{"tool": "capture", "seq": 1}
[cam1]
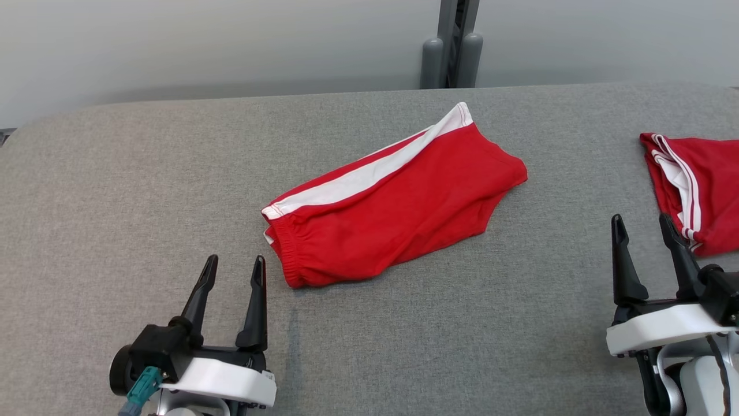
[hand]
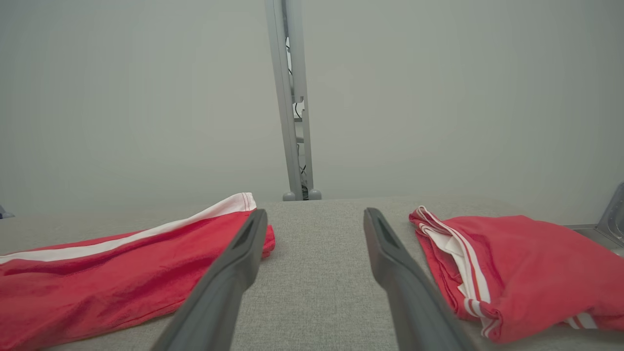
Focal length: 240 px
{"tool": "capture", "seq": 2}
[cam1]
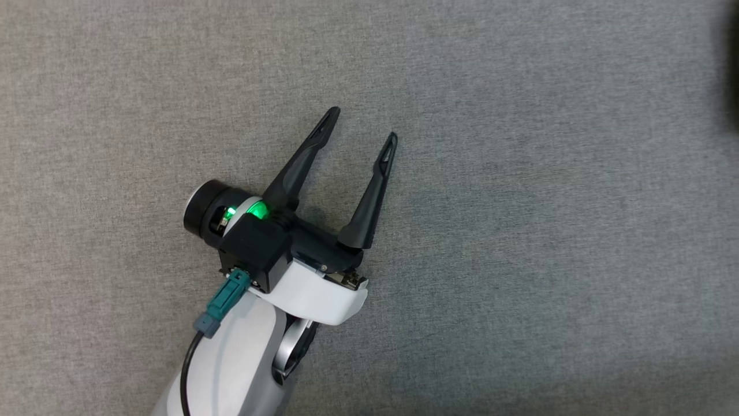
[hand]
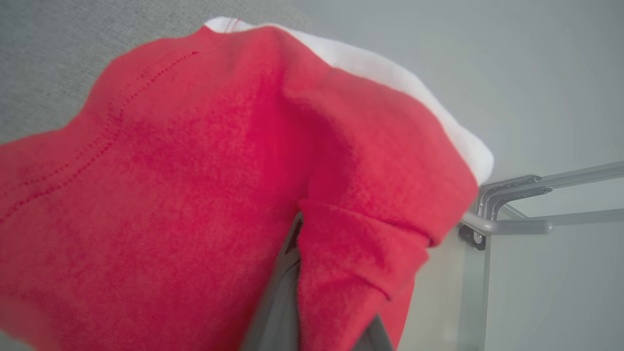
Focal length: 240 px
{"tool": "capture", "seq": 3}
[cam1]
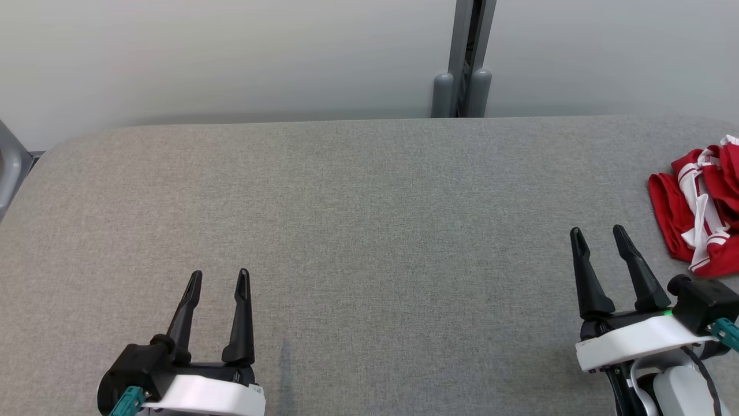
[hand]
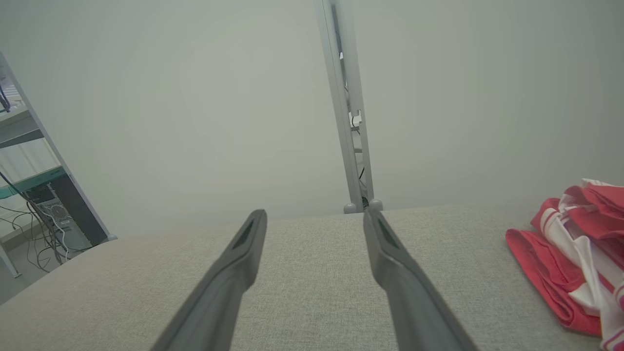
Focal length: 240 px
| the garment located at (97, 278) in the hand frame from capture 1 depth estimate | 22.9 cm. |
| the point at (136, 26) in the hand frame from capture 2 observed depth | 15.1 cm. |
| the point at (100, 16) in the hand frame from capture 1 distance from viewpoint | 53.1 cm. |
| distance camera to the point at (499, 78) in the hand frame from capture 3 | 51.9 cm. |
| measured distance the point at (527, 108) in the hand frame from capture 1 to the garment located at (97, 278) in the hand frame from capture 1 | 85.8 cm. |
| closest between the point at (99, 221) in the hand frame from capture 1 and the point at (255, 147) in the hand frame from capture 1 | The point at (99, 221) in the hand frame from capture 1. |
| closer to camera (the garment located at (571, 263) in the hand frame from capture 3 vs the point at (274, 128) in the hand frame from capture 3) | The garment located at (571, 263) in the hand frame from capture 3. |
